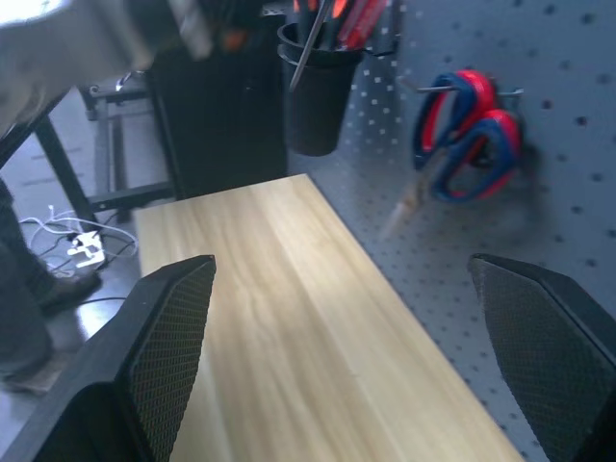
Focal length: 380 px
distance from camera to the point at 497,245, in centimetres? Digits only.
30.1
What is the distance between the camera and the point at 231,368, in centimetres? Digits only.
37.7
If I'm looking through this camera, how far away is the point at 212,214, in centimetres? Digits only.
56.5
